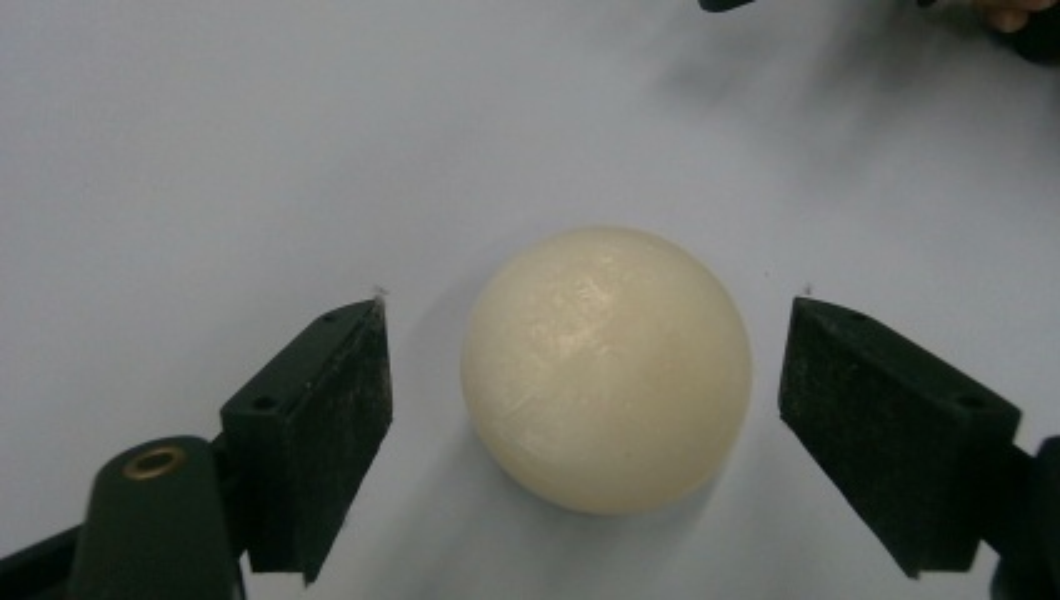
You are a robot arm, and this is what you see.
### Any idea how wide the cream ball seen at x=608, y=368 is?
6 cm

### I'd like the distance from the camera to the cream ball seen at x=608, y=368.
11 cm

